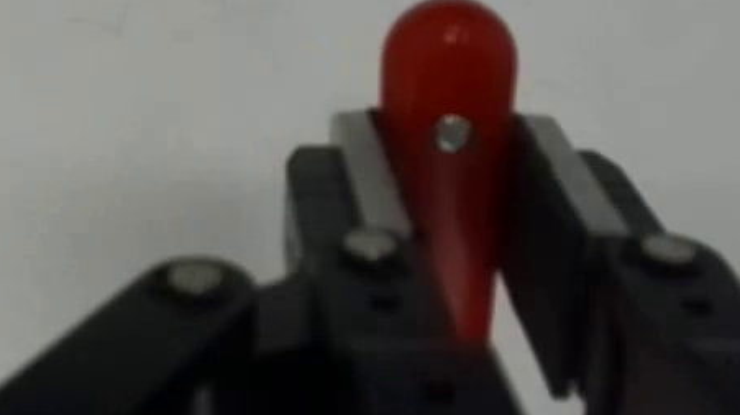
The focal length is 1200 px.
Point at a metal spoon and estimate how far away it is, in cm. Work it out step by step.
Location: (448, 71)
Edges: (392, 161), (503, 171)
Apparent size = sqrt((503 - 392)^2 + (171 - 161)^2) = 111 px
Actual size ≈ 1.5 cm
Distance from the camera = focal length * actual size / apparent size = 1200 * 1.5 / 111 = 16.2 cm
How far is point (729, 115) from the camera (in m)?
0.280
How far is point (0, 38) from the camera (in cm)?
25.4
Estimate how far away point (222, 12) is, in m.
0.258
